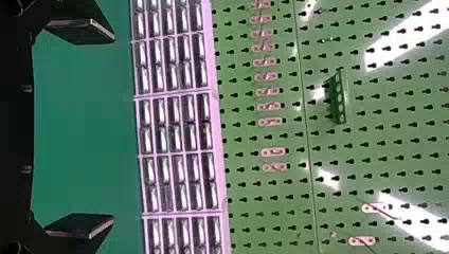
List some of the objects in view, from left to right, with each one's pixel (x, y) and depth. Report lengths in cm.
green pegboard: [264, 129]; 75.4 cm
green slotted bracket: [336, 138]; 72.5 cm
green pegboard: [380, 175]; 70.5 cm

